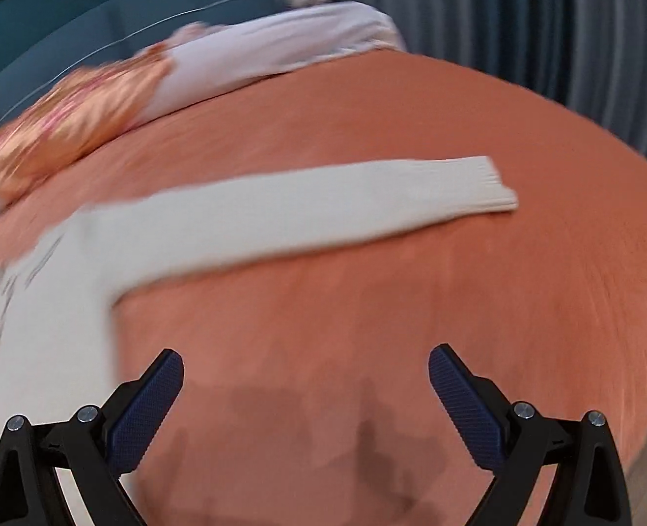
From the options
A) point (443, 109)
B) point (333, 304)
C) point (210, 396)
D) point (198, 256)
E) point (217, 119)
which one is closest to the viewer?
point (210, 396)

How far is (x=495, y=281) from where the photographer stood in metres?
0.202

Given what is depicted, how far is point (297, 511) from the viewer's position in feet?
0.390

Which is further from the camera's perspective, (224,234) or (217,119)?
(217,119)

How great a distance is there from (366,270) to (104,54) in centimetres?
176.5

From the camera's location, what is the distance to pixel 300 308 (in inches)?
8.25

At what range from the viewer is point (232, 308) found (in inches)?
8.51

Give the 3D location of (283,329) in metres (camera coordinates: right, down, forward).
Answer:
(-0.027, 0.044, 0.199)

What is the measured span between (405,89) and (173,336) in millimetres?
573

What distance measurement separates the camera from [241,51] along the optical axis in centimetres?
64.1

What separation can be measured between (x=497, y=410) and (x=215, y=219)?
0.264m

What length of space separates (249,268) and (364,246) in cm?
9.5

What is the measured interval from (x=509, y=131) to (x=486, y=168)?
0.182 metres

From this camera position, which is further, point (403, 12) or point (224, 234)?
point (403, 12)

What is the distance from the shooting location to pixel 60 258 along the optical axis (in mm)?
283

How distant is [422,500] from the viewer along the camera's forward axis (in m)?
0.115

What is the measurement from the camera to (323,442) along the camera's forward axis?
14.6 centimetres

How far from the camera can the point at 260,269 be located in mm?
240

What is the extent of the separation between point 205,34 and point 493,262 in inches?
57.51

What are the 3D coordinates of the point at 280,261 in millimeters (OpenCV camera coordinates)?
(-34, -1, 244)

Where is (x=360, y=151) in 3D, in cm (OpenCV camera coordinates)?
(4.7, -13.7, 35.4)

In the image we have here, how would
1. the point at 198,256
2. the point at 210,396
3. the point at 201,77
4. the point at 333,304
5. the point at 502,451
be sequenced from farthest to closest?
1. the point at 201,77
2. the point at 198,256
3. the point at 333,304
4. the point at 210,396
5. the point at 502,451

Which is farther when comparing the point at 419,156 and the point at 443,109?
the point at 443,109
